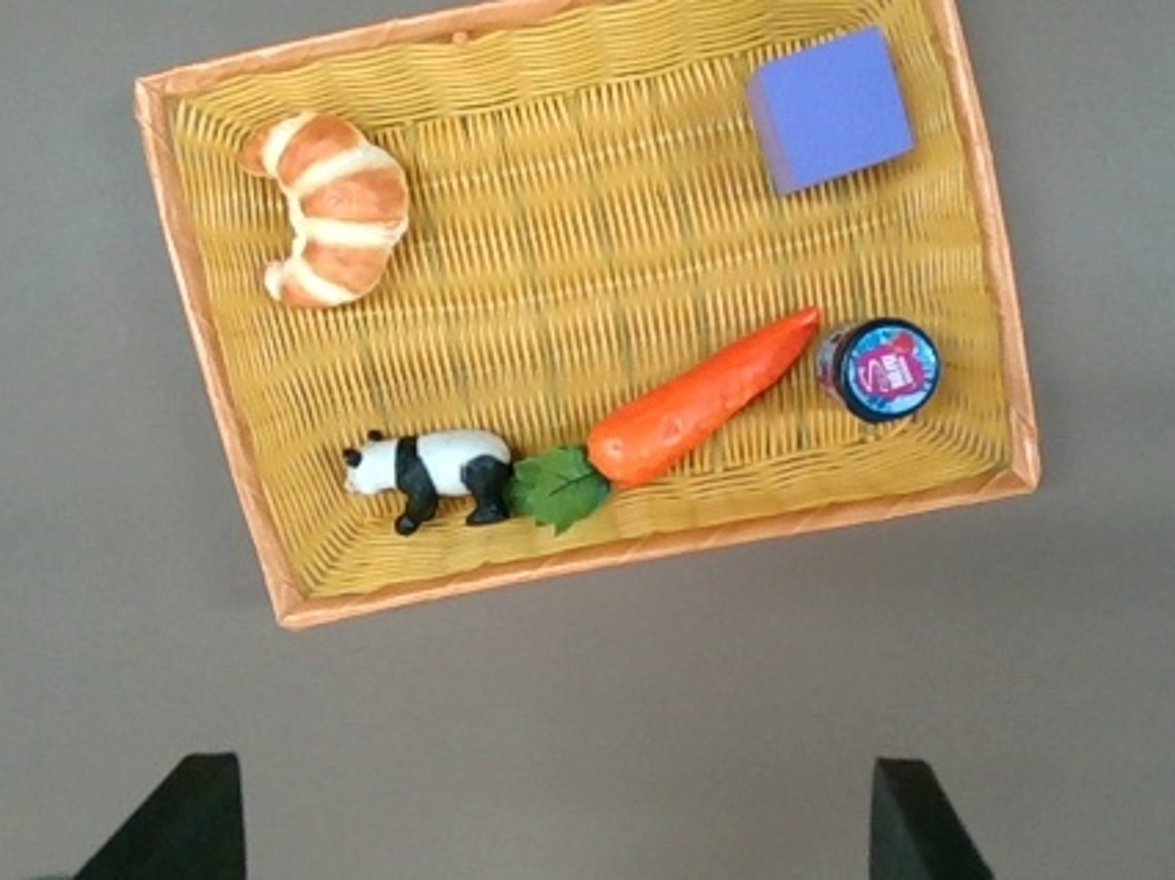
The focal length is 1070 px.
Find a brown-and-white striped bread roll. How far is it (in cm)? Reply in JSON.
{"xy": [343, 186], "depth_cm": 53.5}
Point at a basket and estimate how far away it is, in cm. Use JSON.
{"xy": [599, 238], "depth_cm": 58.2}
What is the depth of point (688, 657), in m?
0.602
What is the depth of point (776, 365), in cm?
56.2
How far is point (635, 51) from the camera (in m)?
0.547
